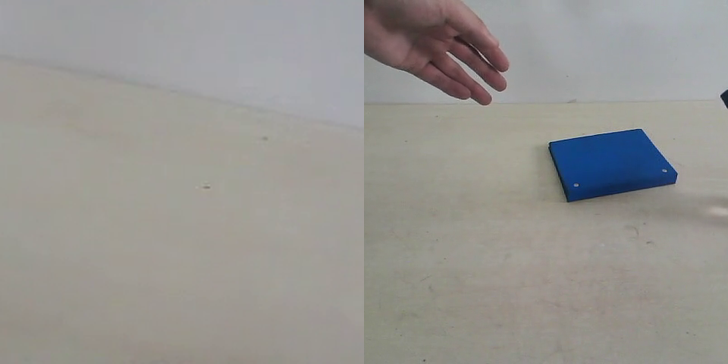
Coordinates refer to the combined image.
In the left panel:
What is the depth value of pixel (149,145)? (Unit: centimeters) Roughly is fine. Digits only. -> 59
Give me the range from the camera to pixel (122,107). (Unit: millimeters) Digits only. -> 633
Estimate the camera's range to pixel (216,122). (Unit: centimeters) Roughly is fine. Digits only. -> 64
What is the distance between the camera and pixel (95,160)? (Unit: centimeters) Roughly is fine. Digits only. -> 56
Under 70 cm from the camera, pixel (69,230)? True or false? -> True.
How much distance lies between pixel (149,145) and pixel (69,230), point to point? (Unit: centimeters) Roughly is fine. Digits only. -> 13
